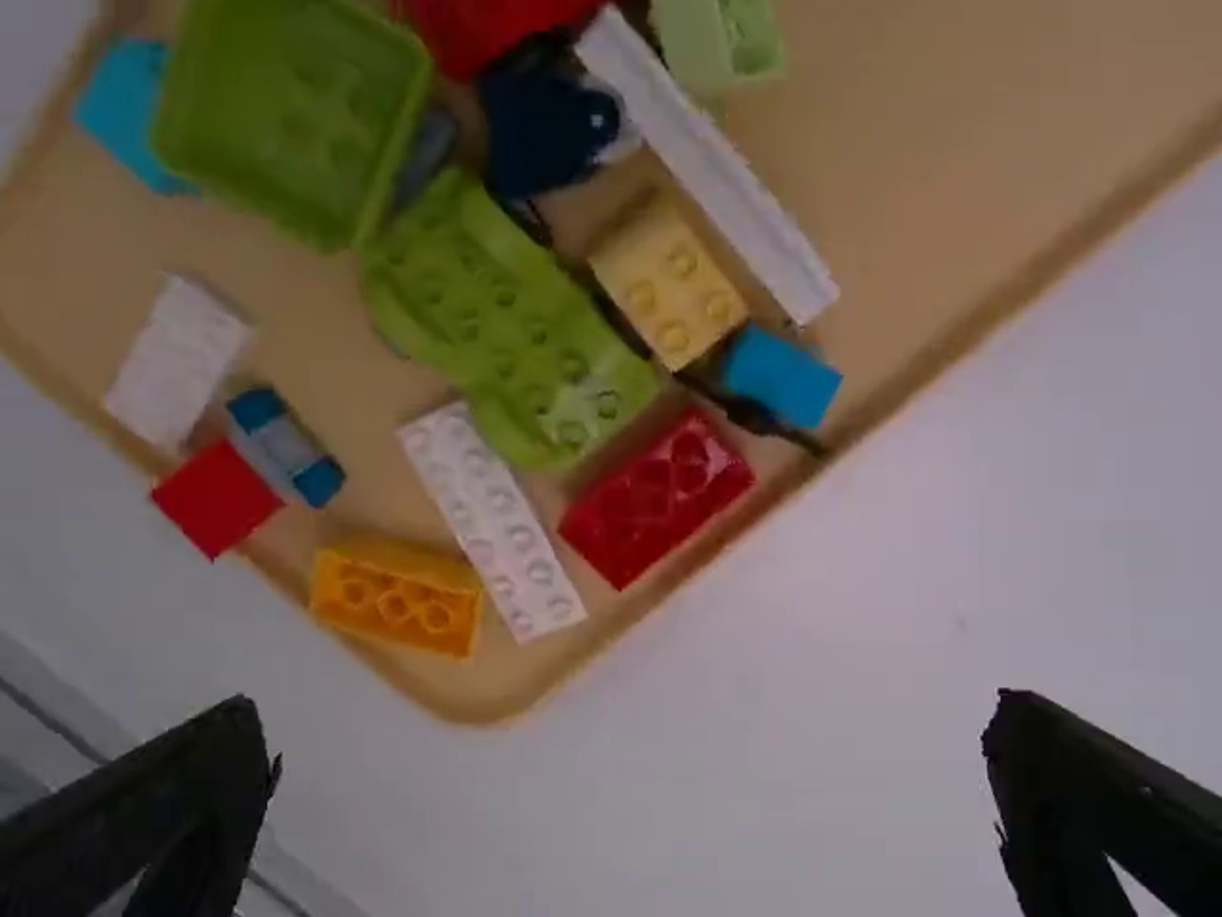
From this photo, how wide is the red block seen at (673, 488)? 3 centimetres
From this photo, how wide is the blue block seen at (770, 371)? 2 centimetres
From this photo, how wide is the small yellow block seen at (655, 266)? 3 centimetres
Quick one: depth of the small yellow block seen at (655, 266)? 23 centimetres
Determine the length of the blue block seen at (770, 371). 3 centimetres
How far away from the viewer does the blue block seen at (770, 371) sit? 23 centimetres
Distance from the wooden tray seen at (957, 144) to the red block seen at (673, 488)? 14 centimetres
